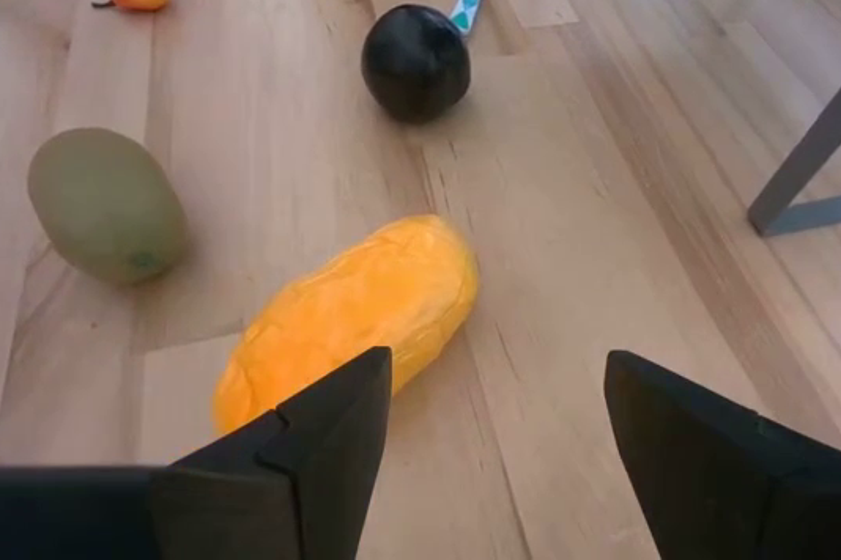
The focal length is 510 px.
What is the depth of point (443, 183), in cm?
26.4
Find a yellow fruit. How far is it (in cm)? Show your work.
Pixel: (355, 315)
Endpoints: (215, 416), (474, 258)
Size in pixels = sqrt((474 - 215)**2 + (416 - 258)**2) = 303 px
Actual size ~ 10.6 cm
Depth = focal length * actual size / size in pixels = 510 * 10.6 / 303 = 17.8 cm
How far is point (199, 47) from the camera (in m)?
0.310
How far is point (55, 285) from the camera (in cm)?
22.3
